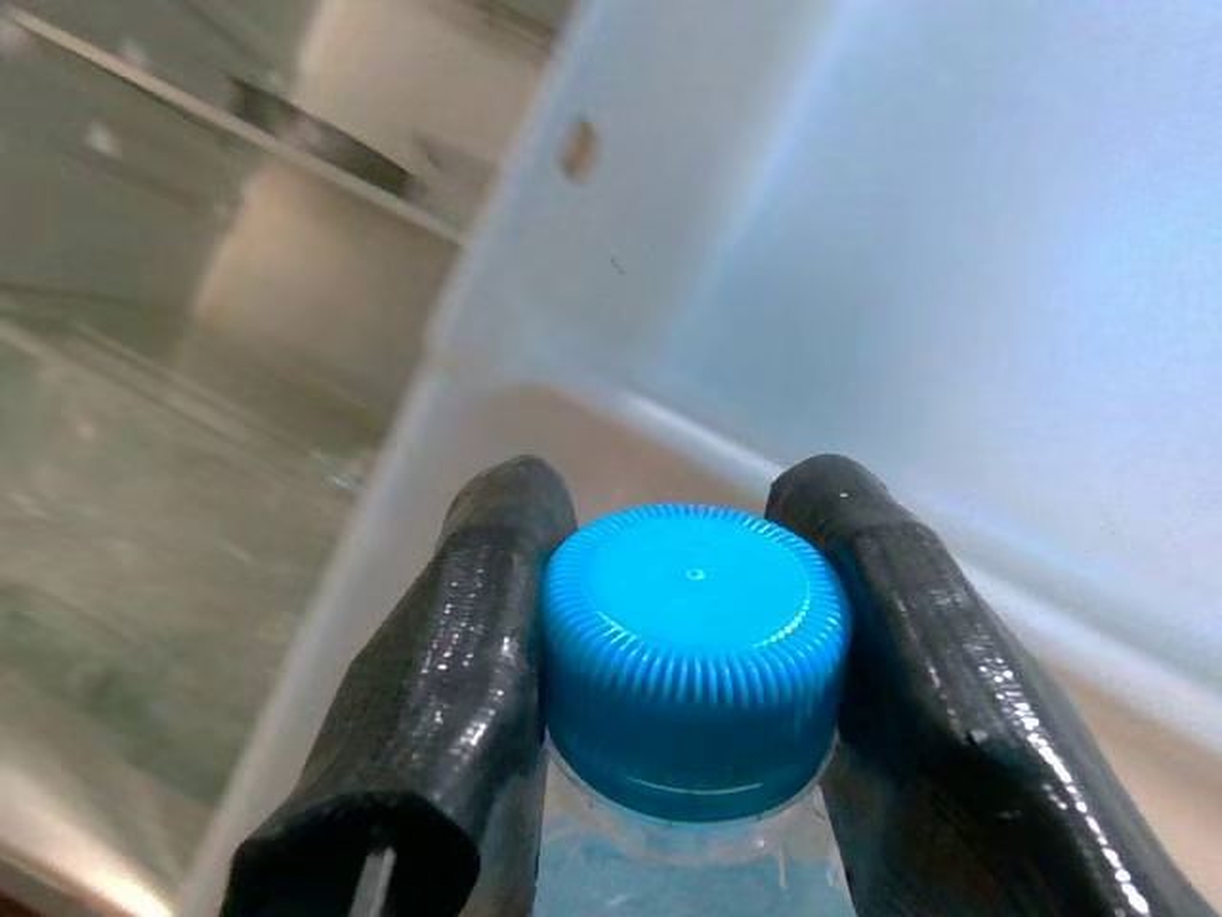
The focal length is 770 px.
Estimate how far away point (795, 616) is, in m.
0.07
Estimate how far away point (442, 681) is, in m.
0.06
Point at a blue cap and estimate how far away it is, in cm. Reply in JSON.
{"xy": [697, 621], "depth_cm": 6.8}
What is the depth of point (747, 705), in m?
0.06
